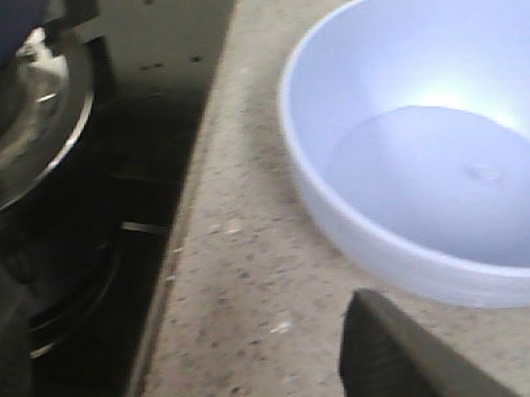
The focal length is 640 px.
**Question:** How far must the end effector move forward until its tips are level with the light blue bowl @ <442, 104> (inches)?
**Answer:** About 8.1 inches.

